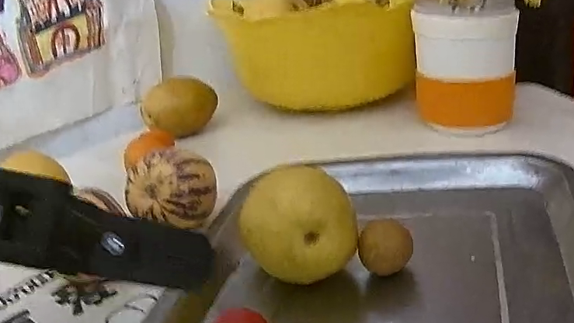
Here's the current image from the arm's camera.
In top-left-origin pixel coordinates, is the y of the large yellow fruit located at (297, 218) minus the y of the orange-and-white cup negative or positive?
Answer: positive
If this photo were printed on thin paper and held up to a light, would the orange-and-white cup look to the right or left of the large yellow fruit located at (297, 218) when seen from the back?
Answer: left
An arrow drawn on the photo from the large yellow fruit located at (297, 218) to the orange-and-white cup points which way horizontally, left or right?
Answer: right
Using the usual image convention with the origin at the top-left corner, which has a greater row index: the large yellow fruit located at (297, 218) or the orange-and-white cup?
Answer: the large yellow fruit
